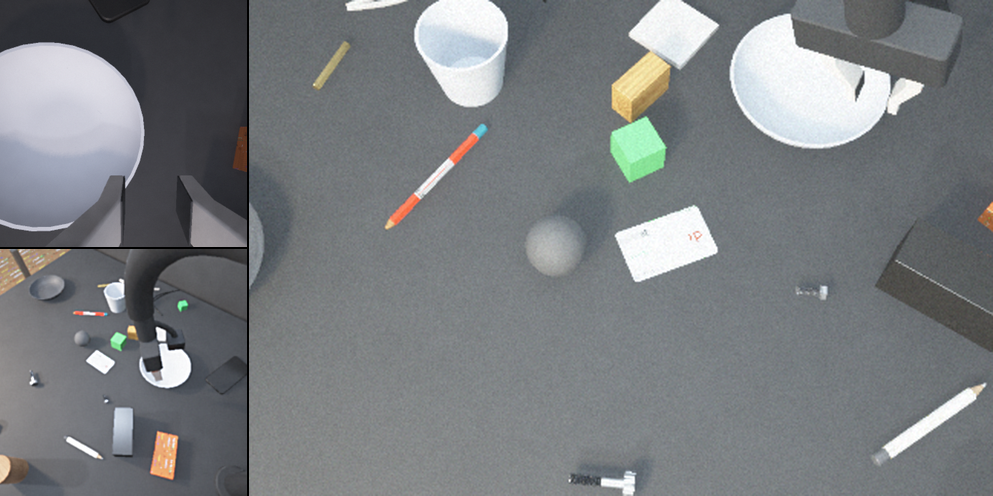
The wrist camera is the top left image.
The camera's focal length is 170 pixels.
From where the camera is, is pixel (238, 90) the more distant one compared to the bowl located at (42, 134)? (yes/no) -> Yes
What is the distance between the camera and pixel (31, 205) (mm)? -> 160 millimeters
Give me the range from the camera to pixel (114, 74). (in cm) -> 16.3 centimeters
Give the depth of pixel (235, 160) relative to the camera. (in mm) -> 210 millimeters
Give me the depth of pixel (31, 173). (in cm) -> 17.5 centimeters
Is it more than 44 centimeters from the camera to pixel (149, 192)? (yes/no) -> No
